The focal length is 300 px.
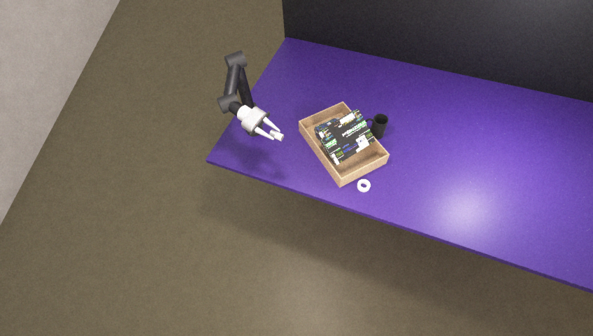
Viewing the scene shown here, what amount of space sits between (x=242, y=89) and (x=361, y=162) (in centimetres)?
63.9

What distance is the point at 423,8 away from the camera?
1.508 metres

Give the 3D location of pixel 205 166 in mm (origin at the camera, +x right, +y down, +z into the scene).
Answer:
(-750, -14, 2476)

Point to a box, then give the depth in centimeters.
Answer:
[345,136], 131.3 centimeters

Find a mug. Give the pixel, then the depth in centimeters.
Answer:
(377, 127), 142.4 centimeters

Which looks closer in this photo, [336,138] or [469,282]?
[336,138]

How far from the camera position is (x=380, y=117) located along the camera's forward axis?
145.4 cm

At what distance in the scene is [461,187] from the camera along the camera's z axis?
1.339 m

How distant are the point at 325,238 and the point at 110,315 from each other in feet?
4.806

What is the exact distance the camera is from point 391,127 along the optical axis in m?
1.535

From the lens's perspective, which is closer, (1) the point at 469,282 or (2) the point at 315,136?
(2) the point at 315,136

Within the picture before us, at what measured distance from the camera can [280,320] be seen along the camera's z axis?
72.91 inches

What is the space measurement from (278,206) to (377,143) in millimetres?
1077

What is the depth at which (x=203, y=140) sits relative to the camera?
8.593 feet

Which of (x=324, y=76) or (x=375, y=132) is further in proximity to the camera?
(x=324, y=76)

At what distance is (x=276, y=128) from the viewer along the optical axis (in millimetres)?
1137

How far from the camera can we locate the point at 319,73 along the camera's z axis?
176.4 cm

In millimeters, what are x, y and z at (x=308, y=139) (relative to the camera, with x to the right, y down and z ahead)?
(56, -138, 1471)

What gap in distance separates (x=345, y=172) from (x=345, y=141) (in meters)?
0.160
